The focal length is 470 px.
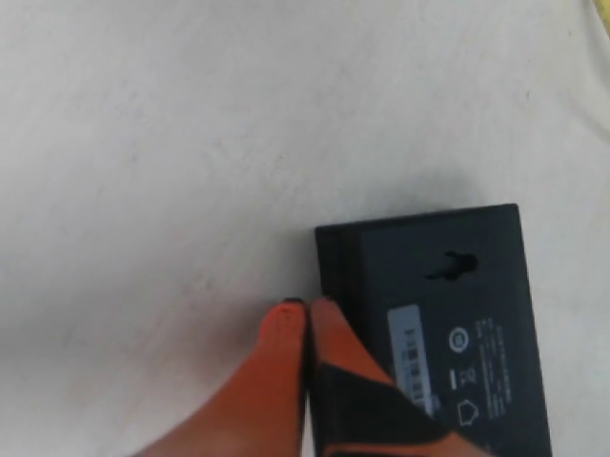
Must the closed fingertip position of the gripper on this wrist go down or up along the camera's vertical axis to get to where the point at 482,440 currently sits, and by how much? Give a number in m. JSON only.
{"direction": "down", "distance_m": 0.026}

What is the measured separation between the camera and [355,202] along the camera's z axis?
134 millimetres

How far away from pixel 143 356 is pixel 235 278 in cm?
2.8

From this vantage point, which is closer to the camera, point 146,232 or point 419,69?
point 146,232

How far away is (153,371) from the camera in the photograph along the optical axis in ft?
0.366

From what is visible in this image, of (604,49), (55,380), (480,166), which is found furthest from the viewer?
(604,49)

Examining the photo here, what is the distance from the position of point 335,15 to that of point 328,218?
5.9 cm

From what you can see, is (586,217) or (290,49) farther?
(586,217)

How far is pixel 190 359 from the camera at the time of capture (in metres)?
0.115

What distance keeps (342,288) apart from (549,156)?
0.097 metres

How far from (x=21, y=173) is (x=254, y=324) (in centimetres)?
6.4

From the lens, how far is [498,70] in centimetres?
15.7

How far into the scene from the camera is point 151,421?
4.35 inches

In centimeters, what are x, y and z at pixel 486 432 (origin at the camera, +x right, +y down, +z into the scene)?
(4.5, 5.6, 11.8)

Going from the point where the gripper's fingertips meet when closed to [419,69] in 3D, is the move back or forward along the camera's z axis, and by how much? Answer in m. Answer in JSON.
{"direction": "forward", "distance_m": 0.026}

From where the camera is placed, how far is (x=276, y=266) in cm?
12.4

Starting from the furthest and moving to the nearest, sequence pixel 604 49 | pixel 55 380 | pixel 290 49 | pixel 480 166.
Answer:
pixel 604 49
pixel 480 166
pixel 290 49
pixel 55 380

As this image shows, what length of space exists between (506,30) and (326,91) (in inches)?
2.85

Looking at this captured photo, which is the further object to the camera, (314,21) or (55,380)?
(314,21)

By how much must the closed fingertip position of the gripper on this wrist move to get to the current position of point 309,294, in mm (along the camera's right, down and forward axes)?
(0, -8, 8)

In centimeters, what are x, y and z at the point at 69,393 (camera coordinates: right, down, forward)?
(-5.2, 4.1, 10.5)

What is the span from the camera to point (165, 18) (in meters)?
0.119

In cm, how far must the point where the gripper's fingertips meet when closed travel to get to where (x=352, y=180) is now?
4.4

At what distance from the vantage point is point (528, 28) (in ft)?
0.536

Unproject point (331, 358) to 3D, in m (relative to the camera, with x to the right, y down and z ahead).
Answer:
(0.005, 0.028, 0.087)

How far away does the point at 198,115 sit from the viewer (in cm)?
11.9

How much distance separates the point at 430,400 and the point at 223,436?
0.067m
